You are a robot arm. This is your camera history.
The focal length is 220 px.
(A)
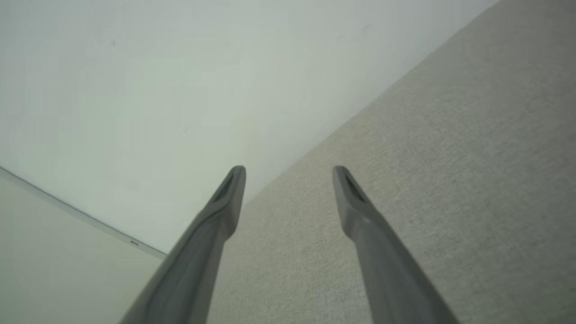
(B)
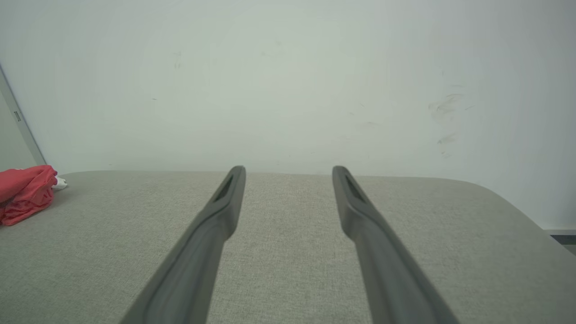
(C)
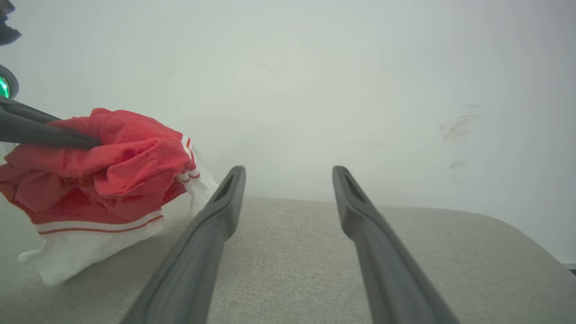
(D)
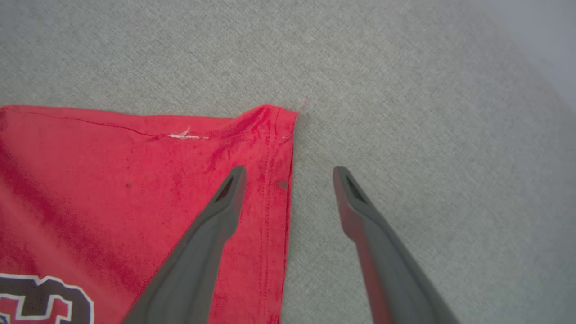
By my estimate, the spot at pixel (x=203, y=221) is 7.5 centimetres from the camera.
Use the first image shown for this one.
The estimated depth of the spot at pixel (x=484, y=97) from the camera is 22.1 centimetres.
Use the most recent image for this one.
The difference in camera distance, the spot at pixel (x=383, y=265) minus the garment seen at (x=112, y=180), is -9.3 centimetres.
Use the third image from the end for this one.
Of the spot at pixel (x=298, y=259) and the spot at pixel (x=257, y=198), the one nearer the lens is the spot at pixel (x=298, y=259).
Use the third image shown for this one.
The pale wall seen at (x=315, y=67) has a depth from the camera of 52.0 centimetres.
